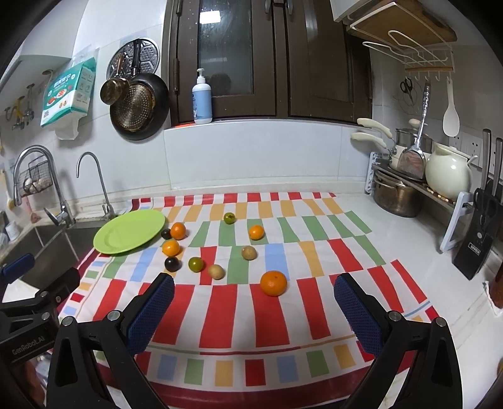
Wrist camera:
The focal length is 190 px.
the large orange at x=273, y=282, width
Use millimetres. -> roughly 41 millimetres
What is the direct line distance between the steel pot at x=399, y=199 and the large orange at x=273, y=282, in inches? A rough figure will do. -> roughly 20 inches
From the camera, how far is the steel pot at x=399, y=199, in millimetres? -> roughly 486 millimetres
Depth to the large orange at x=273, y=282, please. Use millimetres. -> roughly 278 millimetres
